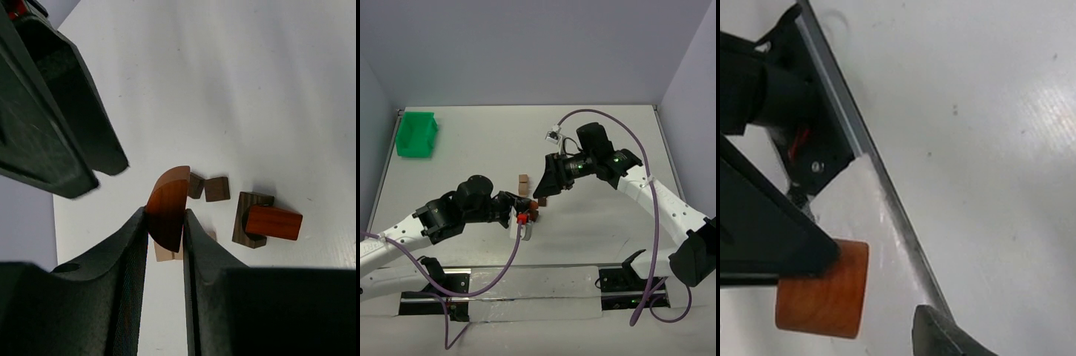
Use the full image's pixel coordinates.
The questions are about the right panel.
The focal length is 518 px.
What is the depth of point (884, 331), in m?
0.458
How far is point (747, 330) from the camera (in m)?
0.656
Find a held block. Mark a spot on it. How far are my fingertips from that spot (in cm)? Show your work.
Where the fingertips would meet: at (813, 314), depth: about 14.9 cm
Held block: at (824, 289), depth: about 17.5 cm
Forward = object depth - fingertip depth = 17.5 - 14.9 = 2.6 cm
Right of the fingertips: about 0.3 cm
Down from the fingertips: about -0.5 cm
Total distance = sqrt(forward^2 + right^2 + down^2) = sqrt(2.6^2 + 0.3^2 + (-0.5)^2) = 2.7 cm
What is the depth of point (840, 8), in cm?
51.7
